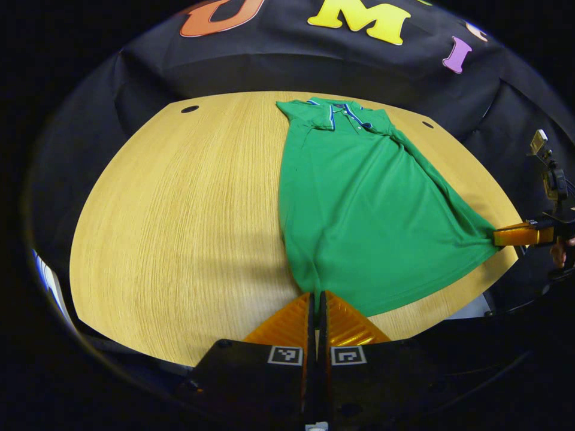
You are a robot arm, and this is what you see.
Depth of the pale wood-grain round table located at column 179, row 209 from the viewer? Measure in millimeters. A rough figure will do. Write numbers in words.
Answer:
two hundred fifteen millimetres
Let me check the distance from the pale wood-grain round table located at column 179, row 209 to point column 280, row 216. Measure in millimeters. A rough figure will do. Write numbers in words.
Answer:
one hundred thirty millimetres
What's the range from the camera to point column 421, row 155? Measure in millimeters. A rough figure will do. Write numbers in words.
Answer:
two hundred ninety-four millimetres
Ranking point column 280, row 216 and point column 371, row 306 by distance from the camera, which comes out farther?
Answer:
point column 280, row 216
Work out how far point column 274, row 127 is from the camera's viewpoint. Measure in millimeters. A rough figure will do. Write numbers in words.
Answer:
three hundred thirty-seven millimetres
